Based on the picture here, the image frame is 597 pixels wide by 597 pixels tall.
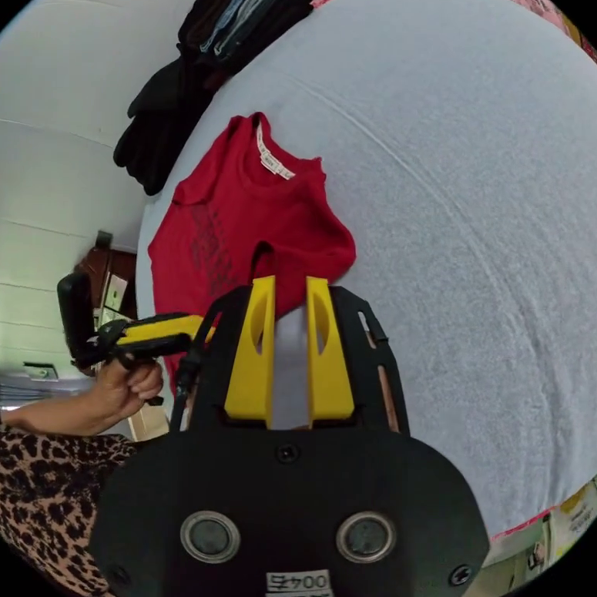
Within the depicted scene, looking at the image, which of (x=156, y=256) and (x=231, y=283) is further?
(x=156, y=256)

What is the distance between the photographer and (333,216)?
160mm

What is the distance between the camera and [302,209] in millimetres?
186

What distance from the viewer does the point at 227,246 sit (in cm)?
25.4

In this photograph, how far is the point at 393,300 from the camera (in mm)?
144

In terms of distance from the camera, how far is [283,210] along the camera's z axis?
0.659 ft

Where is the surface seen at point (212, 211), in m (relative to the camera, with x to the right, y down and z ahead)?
(-0.125, -0.127, 0.287)

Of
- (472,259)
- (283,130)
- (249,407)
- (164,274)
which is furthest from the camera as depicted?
(164,274)

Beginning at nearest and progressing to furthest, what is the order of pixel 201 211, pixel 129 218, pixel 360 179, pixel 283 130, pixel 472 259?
pixel 472 259 < pixel 360 179 < pixel 283 130 < pixel 201 211 < pixel 129 218

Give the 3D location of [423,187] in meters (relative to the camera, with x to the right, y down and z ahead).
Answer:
(0.093, -0.081, 0.133)

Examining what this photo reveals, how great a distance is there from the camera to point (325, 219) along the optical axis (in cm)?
16.7

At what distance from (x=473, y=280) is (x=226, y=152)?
1.185ft

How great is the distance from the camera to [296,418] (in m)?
0.18

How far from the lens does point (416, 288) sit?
0.13m

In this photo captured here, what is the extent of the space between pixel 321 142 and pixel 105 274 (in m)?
1.19

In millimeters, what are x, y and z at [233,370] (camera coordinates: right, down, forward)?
(-23, 25, 72)

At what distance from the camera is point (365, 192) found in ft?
0.53

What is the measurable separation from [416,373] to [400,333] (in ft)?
0.10

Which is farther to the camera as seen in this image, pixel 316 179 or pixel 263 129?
pixel 263 129

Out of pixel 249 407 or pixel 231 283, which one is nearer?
pixel 249 407

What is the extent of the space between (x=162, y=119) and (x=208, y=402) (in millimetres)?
667

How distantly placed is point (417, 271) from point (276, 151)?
0.679 ft

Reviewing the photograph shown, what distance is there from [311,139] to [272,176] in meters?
0.06
